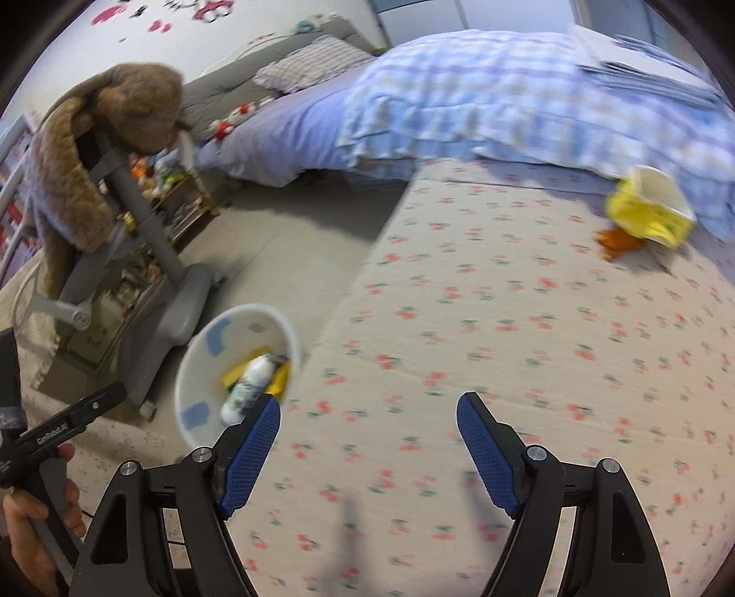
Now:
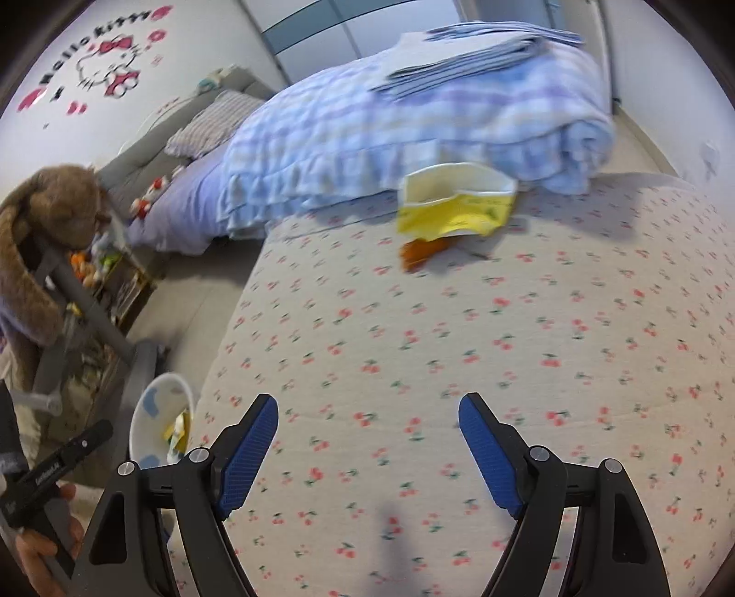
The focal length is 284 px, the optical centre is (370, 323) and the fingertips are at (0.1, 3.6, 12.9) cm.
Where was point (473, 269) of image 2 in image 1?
[659, 278]
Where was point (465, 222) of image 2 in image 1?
[662, 231]
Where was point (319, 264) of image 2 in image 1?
[503, 219]
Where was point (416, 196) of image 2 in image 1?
[640, 189]
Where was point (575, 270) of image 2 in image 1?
[722, 309]
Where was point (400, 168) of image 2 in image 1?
[606, 154]
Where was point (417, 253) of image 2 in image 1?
[617, 244]
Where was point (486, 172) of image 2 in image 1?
[677, 192]
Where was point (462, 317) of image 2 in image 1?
[655, 322]
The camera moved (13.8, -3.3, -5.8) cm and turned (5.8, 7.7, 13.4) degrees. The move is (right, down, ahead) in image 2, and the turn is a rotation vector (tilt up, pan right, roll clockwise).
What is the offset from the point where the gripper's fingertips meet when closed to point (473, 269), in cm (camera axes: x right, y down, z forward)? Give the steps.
In image 1: (659, 278)
Lens distortion: too large to triangulate
Depth ≈ 26.1 cm
Right of the camera ≈ 10.1 cm
Down from the camera ≈ -5.3 cm
Offset = (right, down, depth) - fingertips = (10.1, -5.3, 26.1) - (0.1, 3.6, 12.9) = (10.0, -8.9, 13.2) cm
Between the fingers? no
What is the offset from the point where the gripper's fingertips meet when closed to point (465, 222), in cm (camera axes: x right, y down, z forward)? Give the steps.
In image 1: (662, 231)
Lens distortion: too large to triangulate
Depth ≈ 25.1 cm
Right of the camera ≈ 9.2 cm
Down from the camera ≈ -9.7 cm
Offset = (right, down, depth) - fingertips = (9.2, -9.7, 25.1) - (0.1, 3.6, 12.9) = (9.1, -13.3, 12.2) cm
Between the fingers? no
